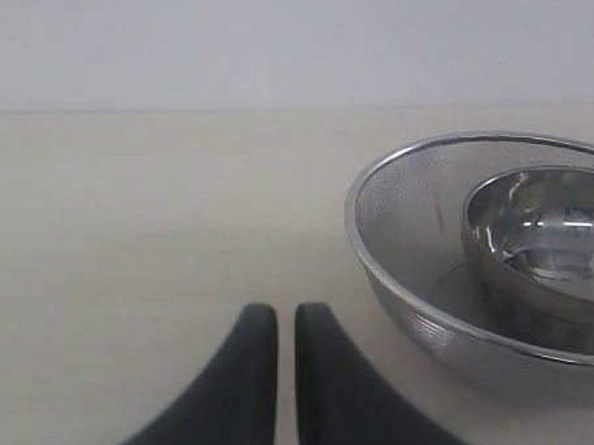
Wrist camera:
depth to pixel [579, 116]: 25.7 inches
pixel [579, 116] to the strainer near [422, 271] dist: 13.2 inches
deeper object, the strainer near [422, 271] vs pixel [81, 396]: the strainer near [422, 271]
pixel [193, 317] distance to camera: 15.7 inches
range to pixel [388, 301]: 12.6 inches
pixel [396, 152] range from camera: 16.5 inches
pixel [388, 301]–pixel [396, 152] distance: 5.2 inches
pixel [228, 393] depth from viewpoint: 3.2 inches
